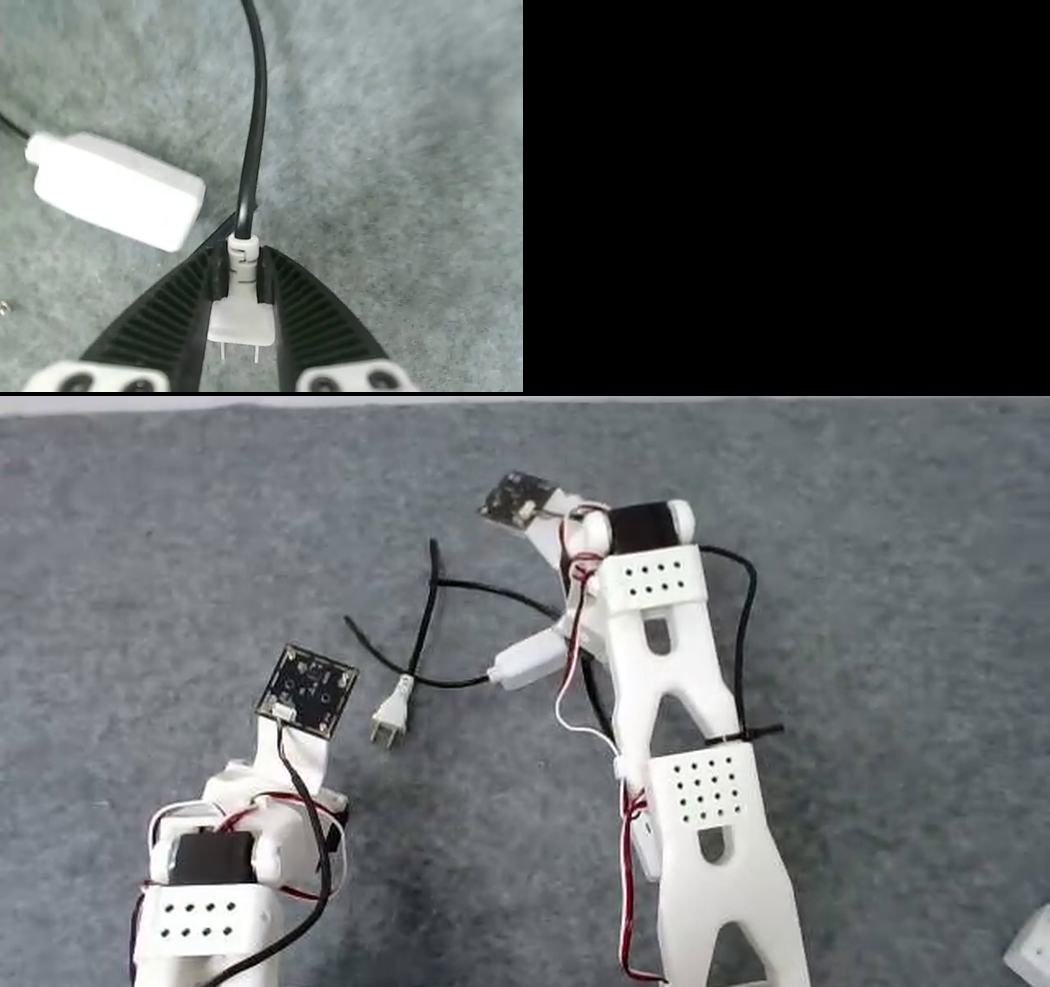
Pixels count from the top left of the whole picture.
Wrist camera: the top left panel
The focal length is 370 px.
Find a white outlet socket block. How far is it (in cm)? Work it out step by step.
Position in the image: (115, 190)
Endpoints: (25, 153), (196, 217)
Size in the image = √((196 − 25)² + (217 − 153)²) = 183 px
Real size ≈ 6.3 cm
Depth = focal length × real size ÷ size in the image = 370 × 6.3 ÷ 183 = 12.7 cm
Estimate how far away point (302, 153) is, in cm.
15.6
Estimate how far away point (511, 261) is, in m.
0.192
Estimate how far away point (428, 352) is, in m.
0.197
